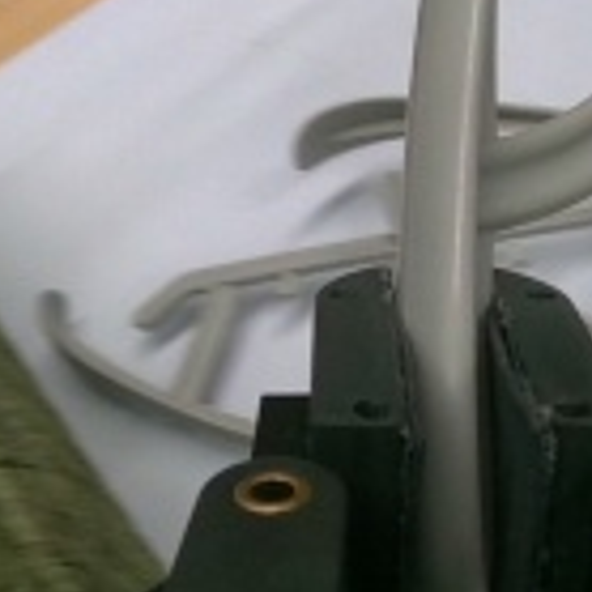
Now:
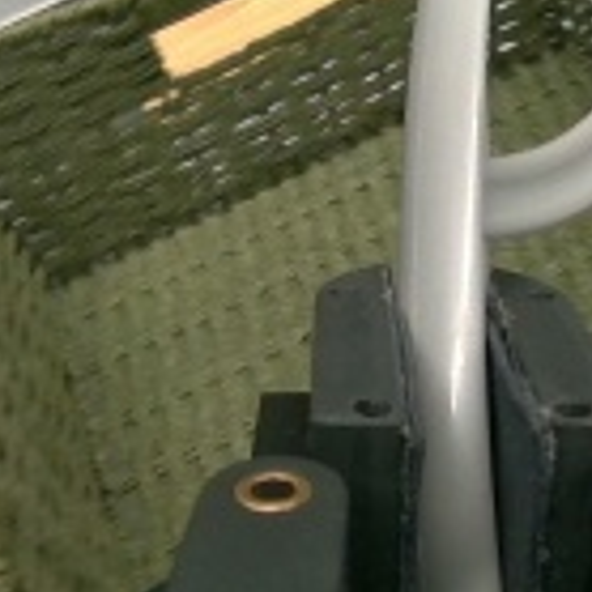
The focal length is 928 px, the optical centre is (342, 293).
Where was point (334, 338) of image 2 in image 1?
on the gripper
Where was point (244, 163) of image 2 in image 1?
out of view
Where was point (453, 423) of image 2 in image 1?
moved
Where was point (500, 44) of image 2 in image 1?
out of view
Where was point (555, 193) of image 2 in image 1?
moved
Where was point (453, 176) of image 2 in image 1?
moved
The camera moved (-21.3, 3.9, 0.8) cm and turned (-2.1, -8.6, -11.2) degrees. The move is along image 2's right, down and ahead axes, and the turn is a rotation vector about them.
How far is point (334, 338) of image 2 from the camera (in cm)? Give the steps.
Match in image 1: it moves with the camera, so can't triangulate
Estimated depth ≈ 9.2 cm
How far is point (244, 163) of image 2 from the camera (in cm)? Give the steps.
Match in image 1: out of view, so can't triangulate
Estimated depth ≈ 38.4 cm
